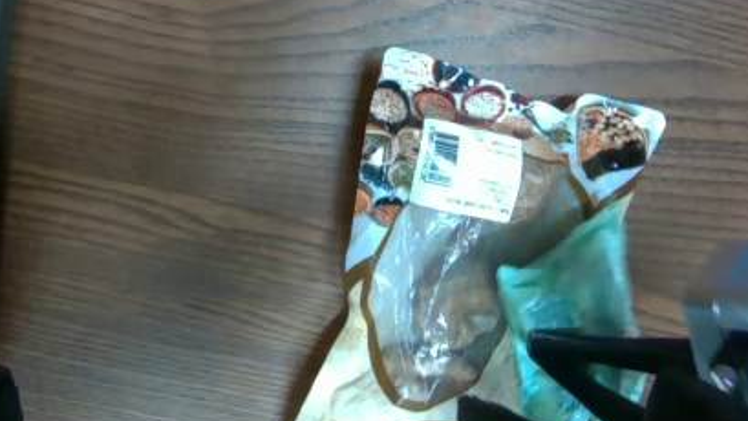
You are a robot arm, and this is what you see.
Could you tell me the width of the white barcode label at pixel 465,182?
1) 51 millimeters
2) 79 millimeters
1) 51 millimeters

